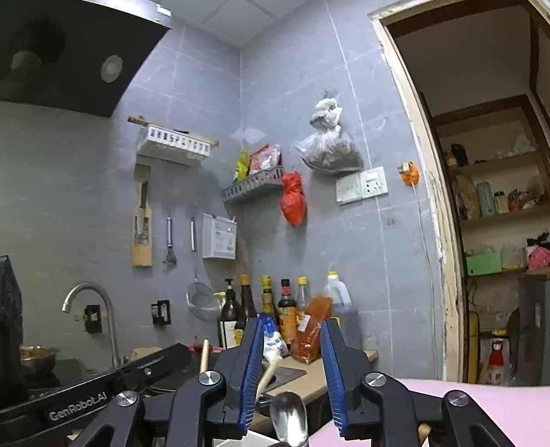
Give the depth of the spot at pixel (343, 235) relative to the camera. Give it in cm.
Approx. 84.9 cm

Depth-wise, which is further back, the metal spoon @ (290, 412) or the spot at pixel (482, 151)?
The spot at pixel (482, 151)

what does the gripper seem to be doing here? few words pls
handling a spoon

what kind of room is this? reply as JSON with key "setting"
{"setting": "kitchen"}

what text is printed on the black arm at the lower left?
It is marked "GenRobot" in light lettering.

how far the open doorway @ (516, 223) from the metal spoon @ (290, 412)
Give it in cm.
Approx. 204.8 cm

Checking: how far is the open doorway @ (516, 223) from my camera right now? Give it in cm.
Approx. 136.4 cm

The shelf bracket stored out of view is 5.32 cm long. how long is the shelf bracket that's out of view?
The shelf bracket is 5.32 cm long.

